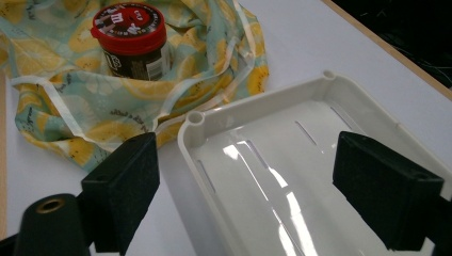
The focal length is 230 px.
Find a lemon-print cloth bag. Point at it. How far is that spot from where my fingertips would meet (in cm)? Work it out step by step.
Where the fingertips would meet: at (243, 141), depth ≈ 11.2 cm
Lemon-print cloth bag: at (86, 109), depth ≈ 18.8 cm
Ahead = object depth - fingertip depth = 18.8 - 11.2 = 7.6 cm
Right of the fingertips ≈ -12.2 cm
Down from the fingertips ≈ -2.2 cm
Total distance = √(ahead² + right² + down²) = √(7.6² + (-12.2)² + (-2.2)²) = 14.5 cm
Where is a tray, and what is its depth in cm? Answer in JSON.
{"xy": [258, 143], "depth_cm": 24.0}
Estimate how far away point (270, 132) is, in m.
0.249
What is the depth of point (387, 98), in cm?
30.8
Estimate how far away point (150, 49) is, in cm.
21.8
